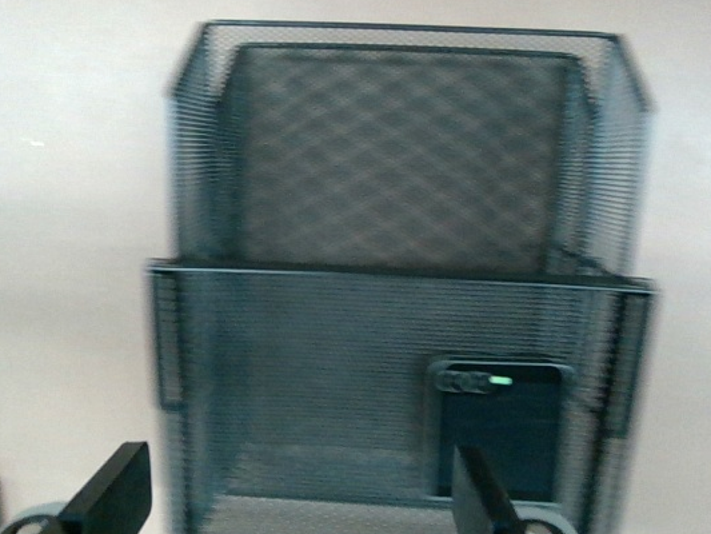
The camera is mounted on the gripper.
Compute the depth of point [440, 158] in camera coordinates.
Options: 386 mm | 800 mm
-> 386 mm
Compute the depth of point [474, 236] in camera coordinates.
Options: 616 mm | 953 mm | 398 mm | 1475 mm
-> 398 mm
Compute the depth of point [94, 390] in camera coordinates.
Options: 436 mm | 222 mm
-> 436 mm
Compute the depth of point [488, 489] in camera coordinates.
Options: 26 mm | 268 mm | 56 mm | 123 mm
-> 123 mm
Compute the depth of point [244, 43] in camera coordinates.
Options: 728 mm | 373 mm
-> 373 mm
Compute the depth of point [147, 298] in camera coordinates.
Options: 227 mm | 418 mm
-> 418 mm
